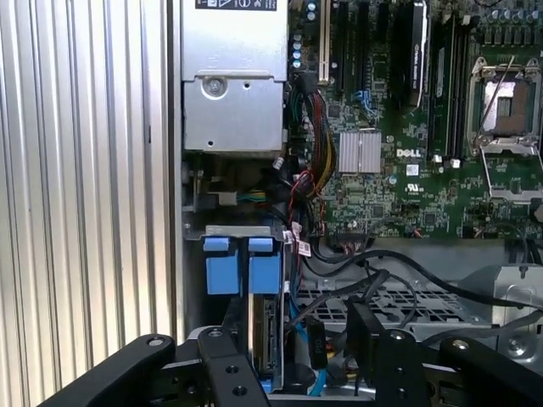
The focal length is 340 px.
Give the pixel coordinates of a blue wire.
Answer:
(321, 381)

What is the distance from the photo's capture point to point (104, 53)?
36.2cm

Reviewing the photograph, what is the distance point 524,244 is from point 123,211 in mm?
451

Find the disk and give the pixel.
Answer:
(265, 326)

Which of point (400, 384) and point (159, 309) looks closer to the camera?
point (400, 384)

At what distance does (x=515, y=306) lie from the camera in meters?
0.283

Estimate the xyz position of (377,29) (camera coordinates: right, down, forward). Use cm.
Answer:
(11.0, -18.5, 34.4)

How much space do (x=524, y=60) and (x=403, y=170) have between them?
170mm

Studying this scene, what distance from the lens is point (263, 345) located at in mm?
243

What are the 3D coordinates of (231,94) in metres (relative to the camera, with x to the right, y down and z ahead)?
(-0.025, -0.071, 0.210)

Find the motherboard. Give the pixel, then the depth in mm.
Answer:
(407, 170), 359 mm

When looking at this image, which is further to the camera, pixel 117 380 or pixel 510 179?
pixel 510 179

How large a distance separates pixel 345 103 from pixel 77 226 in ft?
1.066

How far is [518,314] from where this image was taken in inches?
11.31

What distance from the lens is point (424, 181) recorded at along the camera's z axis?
14.24 inches

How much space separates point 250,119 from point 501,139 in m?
0.292

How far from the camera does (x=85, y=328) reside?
1.271 ft

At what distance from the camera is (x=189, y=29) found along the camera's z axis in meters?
0.204

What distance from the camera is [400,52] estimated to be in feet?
1.038

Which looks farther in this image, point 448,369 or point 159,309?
point 159,309
